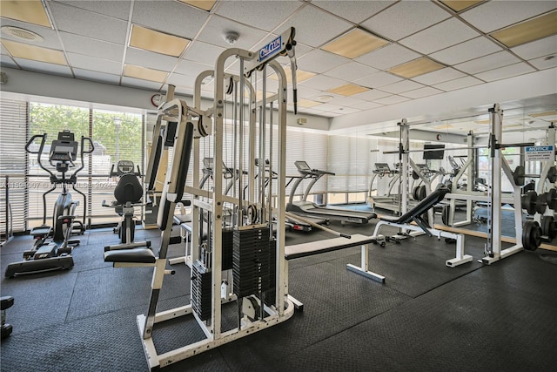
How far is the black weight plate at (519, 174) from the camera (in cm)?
416.8
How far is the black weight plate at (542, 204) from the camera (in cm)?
395.1
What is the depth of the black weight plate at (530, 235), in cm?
361.4
